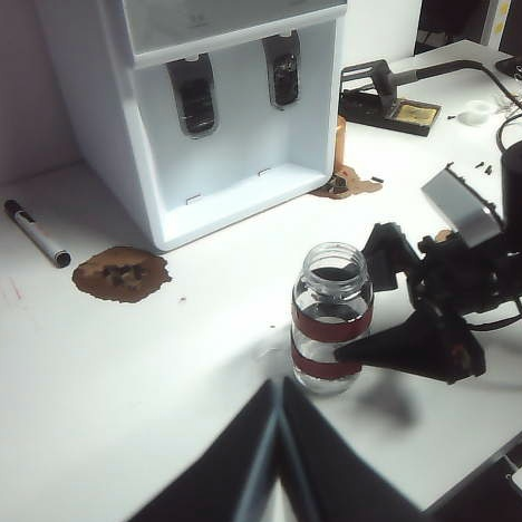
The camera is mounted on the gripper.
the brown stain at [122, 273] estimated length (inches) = 4.3
